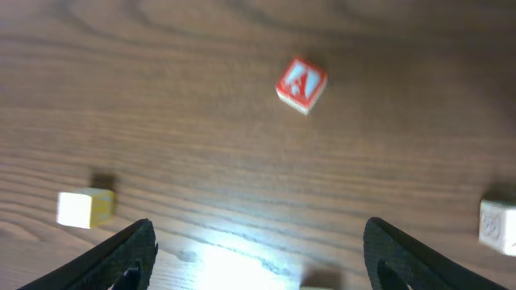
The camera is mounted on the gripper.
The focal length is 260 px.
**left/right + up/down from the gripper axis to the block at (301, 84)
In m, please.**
right 0.035 meters; up 0.029 meters

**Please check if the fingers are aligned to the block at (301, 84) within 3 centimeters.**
no

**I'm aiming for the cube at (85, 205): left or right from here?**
left

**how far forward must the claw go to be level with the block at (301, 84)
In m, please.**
0.131 meters

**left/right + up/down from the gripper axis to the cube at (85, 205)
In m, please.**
left 0.153 meters; down 0.076 meters

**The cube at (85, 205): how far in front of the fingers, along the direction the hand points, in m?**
0.115 meters

